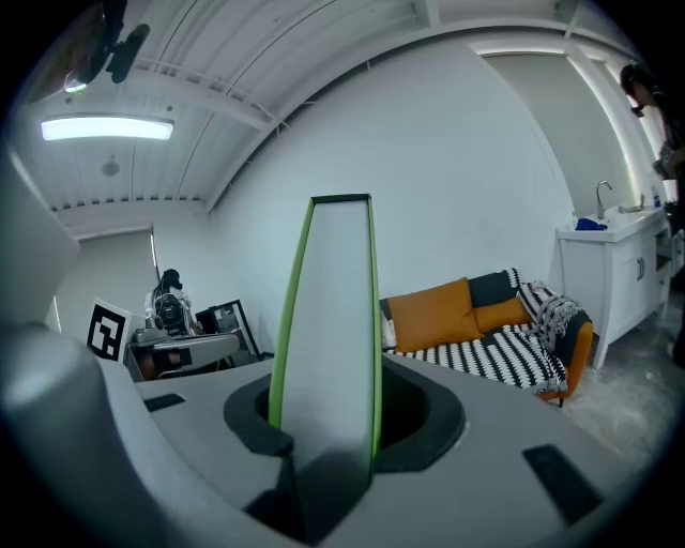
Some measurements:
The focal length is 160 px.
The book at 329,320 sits 8.1 cm from the camera.
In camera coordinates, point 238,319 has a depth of 170.4 cm.
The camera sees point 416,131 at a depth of 89.6 cm.
